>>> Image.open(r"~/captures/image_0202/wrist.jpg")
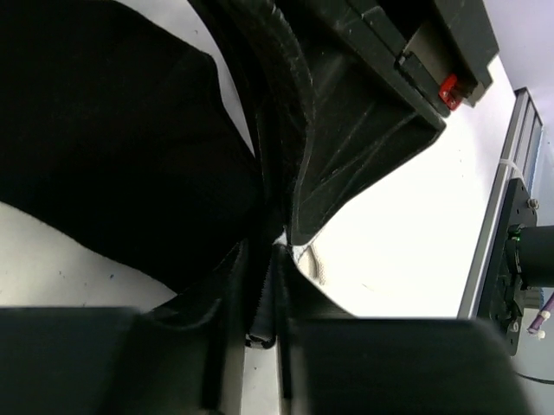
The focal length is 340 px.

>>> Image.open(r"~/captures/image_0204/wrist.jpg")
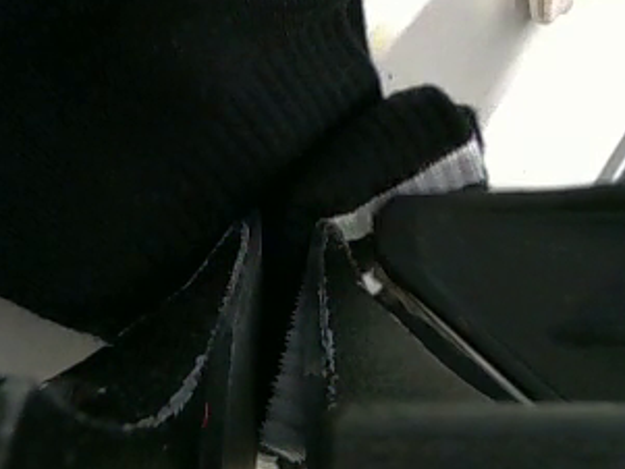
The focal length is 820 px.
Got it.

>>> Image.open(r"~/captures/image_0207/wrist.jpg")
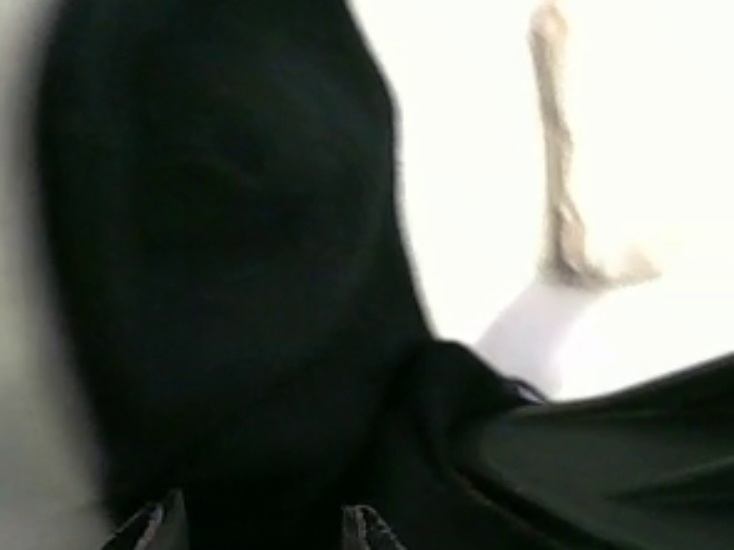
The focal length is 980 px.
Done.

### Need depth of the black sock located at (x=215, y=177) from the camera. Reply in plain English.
In camera coordinates, the black sock located at (x=215, y=177) has a depth of 5.4 inches.

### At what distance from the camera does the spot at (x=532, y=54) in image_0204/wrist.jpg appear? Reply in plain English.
Measured from the camera, the spot at (x=532, y=54) in image_0204/wrist.jpg is 9.0 inches away.

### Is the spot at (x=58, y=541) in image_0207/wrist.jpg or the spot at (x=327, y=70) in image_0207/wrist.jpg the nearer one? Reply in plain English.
Comparing how far the spot at (x=58, y=541) in image_0207/wrist.jpg and the spot at (x=327, y=70) in image_0207/wrist.jpg are from the camera, the nearer is the spot at (x=58, y=541) in image_0207/wrist.jpg.

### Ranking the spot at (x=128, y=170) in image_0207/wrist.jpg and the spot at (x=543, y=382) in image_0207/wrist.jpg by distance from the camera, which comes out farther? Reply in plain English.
Comparing the spot at (x=128, y=170) in image_0207/wrist.jpg with the spot at (x=543, y=382) in image_0207/wrist.jpg, the object at greater depth is the spot at (x=543, y=382) in image_0207/wrist.jpg.

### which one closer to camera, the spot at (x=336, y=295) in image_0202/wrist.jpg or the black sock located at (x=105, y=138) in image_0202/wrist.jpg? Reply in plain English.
Between the black sock located at (x=105, y=138) in image_0202/wrist.jpg and the spot at (x=336, y=295) in image_0202/wrist.jpg, the nearer to the camera turns out to be the black sock located at (x=105, y=138) in image_0202/wrist.jpg.

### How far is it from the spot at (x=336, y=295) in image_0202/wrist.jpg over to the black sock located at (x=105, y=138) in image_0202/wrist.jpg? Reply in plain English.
Straight-line distance, the spot at (x=336, y=295) in image_0202/wrist.jpg to the black sock located at (x=105, y=138) in image_0202/wrist.jpg: 5.7 inches.

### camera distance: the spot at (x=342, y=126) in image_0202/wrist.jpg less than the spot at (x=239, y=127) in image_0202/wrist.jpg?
yes

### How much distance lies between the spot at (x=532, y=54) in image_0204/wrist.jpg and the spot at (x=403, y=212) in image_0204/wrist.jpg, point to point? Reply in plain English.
The straight-line distance between the spot at (x=532, y=54) in image_0204/wrist.jpg and the spot at (x=403, y=212) in image_0204/wrist.jpg is 4.5 inches.

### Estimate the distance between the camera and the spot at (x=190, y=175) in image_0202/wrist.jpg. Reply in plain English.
The distance between the lens and the spot at (x=190, y=175) in image_0202/wrist.jpg is 5.8 inches.

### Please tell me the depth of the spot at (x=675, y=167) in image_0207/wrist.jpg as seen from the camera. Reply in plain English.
As far as I can tell, the spot at (x=675, y=167) in image_0207/wrist.jpg is 11.5 inches from the camera.

